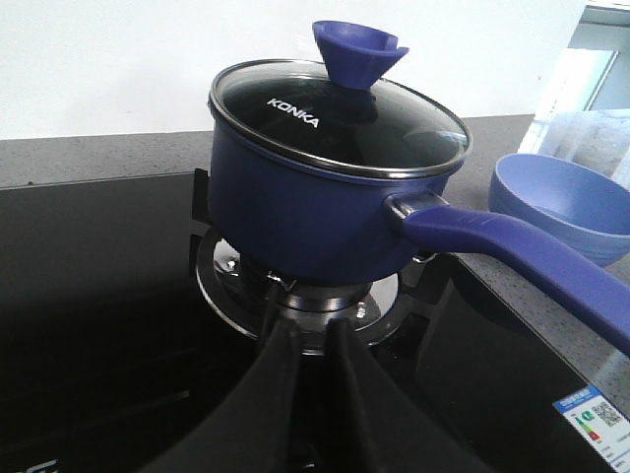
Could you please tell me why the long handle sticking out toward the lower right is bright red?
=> The long handle is actually blue, not red.
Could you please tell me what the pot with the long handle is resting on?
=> A stove burner
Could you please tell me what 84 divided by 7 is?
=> 84 divided by 7 is 12.
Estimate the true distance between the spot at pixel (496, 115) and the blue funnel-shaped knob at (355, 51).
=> Somewhere around 629 millimeters.
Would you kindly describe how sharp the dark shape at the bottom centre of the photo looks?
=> Blurry and out of focus
